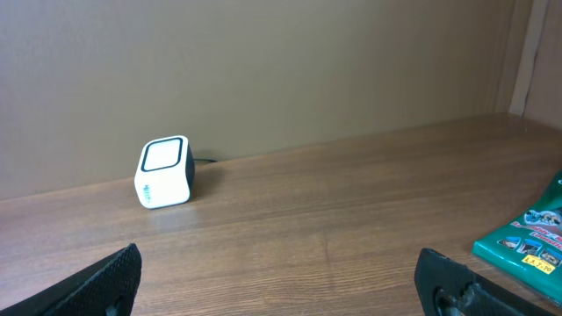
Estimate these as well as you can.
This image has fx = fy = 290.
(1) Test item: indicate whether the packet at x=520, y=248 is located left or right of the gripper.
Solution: Hmm, right.
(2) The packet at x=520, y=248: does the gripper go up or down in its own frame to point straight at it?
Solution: Shift down.
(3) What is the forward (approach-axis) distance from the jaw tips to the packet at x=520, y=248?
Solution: 150 mm ahead.
